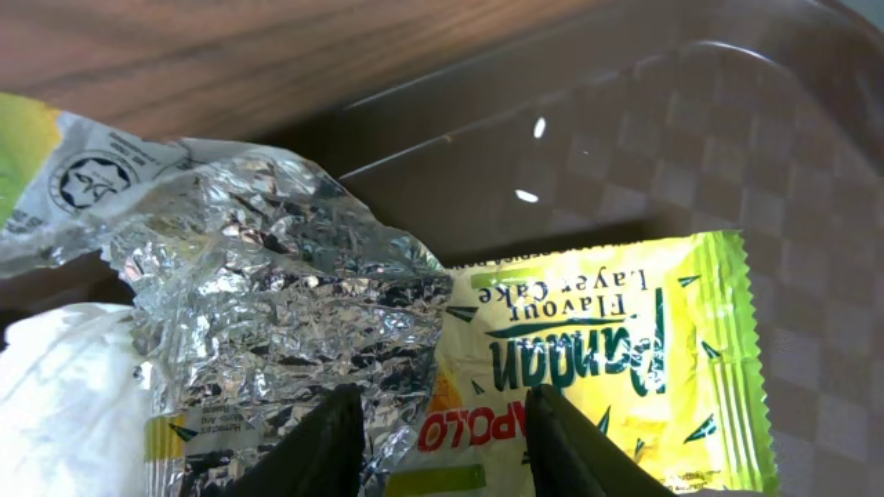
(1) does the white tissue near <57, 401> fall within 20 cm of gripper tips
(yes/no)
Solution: Yes.
